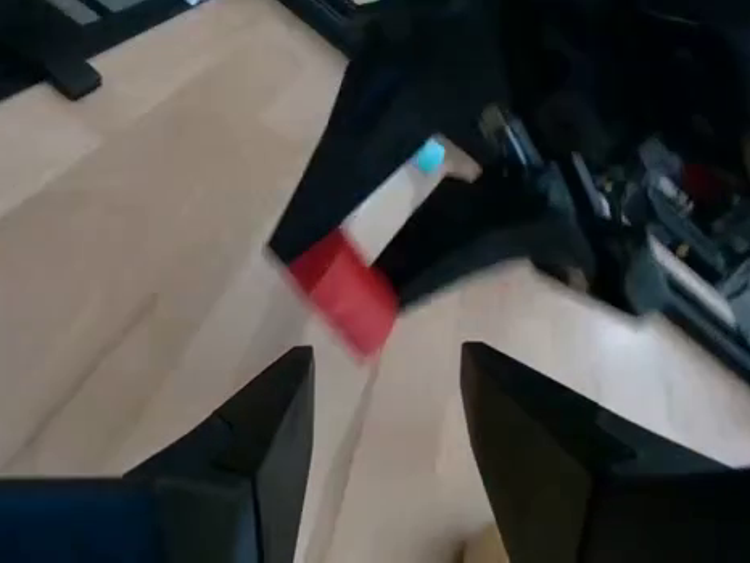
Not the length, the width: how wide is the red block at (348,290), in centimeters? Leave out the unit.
3.4
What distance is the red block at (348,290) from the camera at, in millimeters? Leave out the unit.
143
